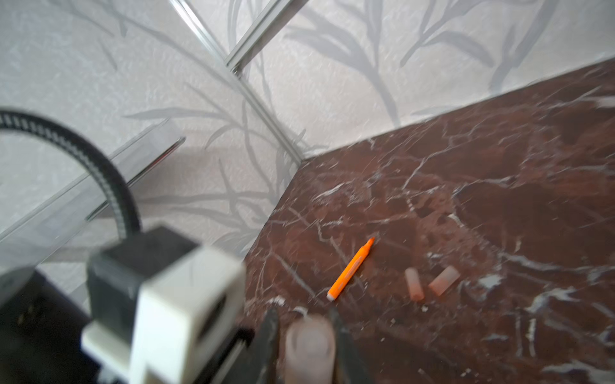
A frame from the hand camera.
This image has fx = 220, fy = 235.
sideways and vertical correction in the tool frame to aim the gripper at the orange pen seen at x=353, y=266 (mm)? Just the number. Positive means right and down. (94, 178)
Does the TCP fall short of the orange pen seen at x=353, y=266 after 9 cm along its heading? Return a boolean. True
